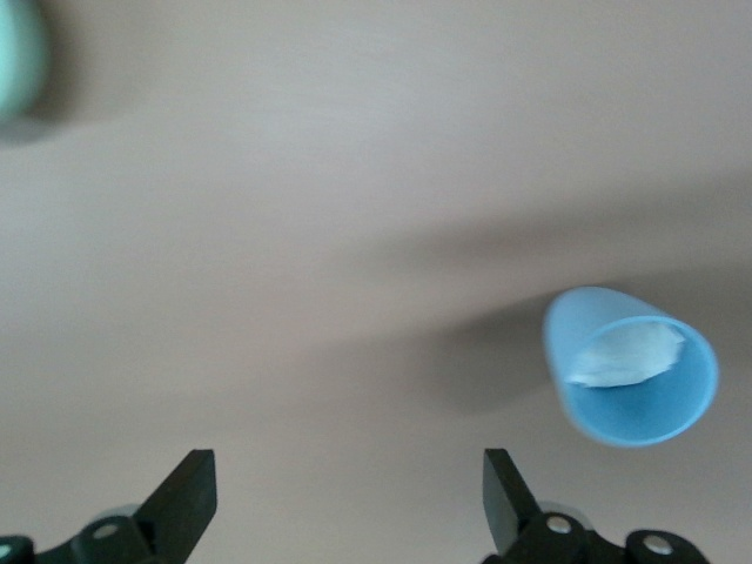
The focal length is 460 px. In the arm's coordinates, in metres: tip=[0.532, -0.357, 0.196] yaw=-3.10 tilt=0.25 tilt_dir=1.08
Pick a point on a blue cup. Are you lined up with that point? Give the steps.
Blue cup: at (643, 414)
Where the gripper would land: (399, 288)
Gap right in the picture ≈ 0.159 m
Gap up in the picture ≈ -0.055 m
Picture right, in the arm's axes = (cos(yaw), sin(yaw)) = (cos(-3.10), sin(-3.10)) = (-0.999, -0.042)
Picture up, in the arm's axes = (-sin(yaw), cos(yaw)) = (0.042, -0.999)
Move = gap right × picture right + gap up × picture up = 0.159 × (-0.999, -0.042) + (-0.055) × (0.042, -0.999) = (-0.161, 0.048) m
Target = tip + move = (0.532, -0.357) + (-0.161, 0.048) = (0.371, -0.309) m
Length of the move = √((-0.161)² + 0.048²) = 0.168 m
Lined up (within 0.02 m)? 0.168 ≥ 0.02, so no
